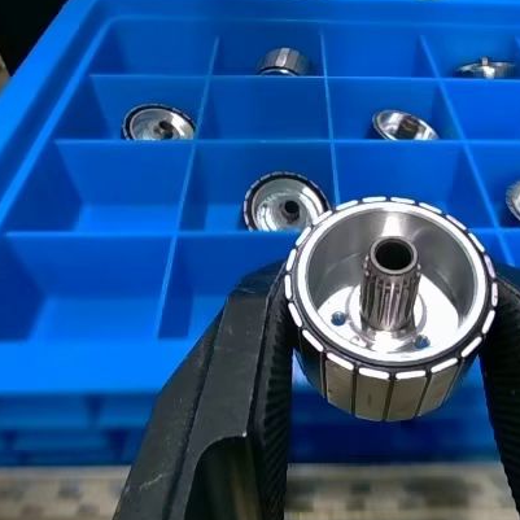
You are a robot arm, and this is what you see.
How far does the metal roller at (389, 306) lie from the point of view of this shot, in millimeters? It's roughly 80 mm from the lens.
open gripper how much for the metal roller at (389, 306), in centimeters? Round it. Roughly 3 cm.
